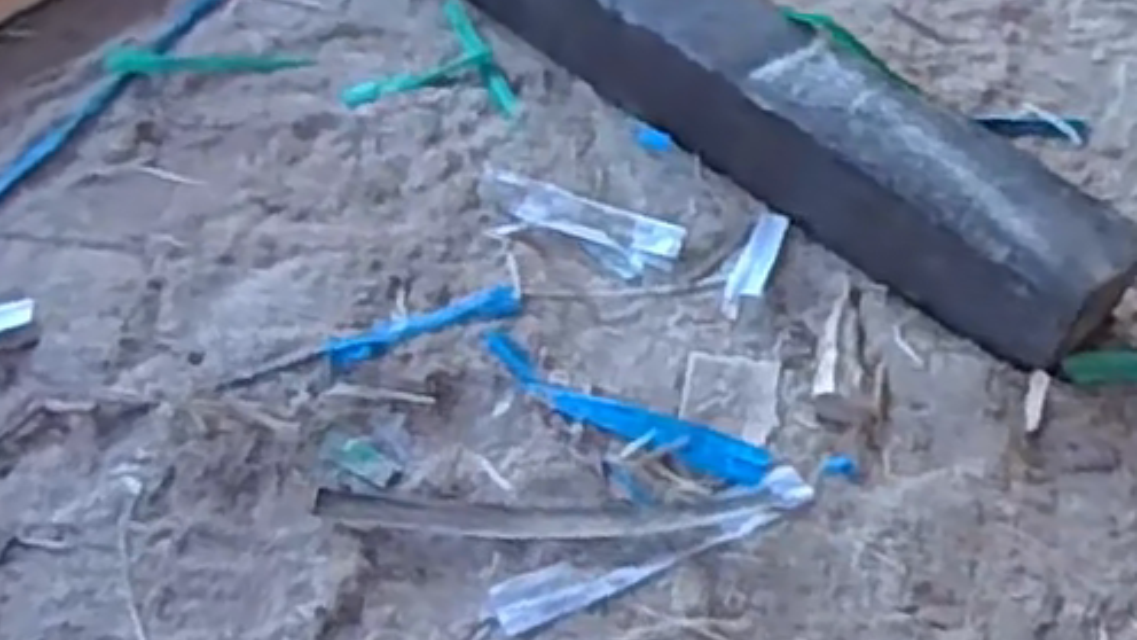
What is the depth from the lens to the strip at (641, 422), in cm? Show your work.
Opposite edges: (489, 350), (765, 475)
Actual size across the view ≈ 19.6 cm
Size in the image = √((765 - 489)² + (475 - 350)²) = 303 px
Focal length ≈ 1470 px
Depth = focal length × actual size / size in the image = 1470 × 19.6 / 303 = 95.1 cm
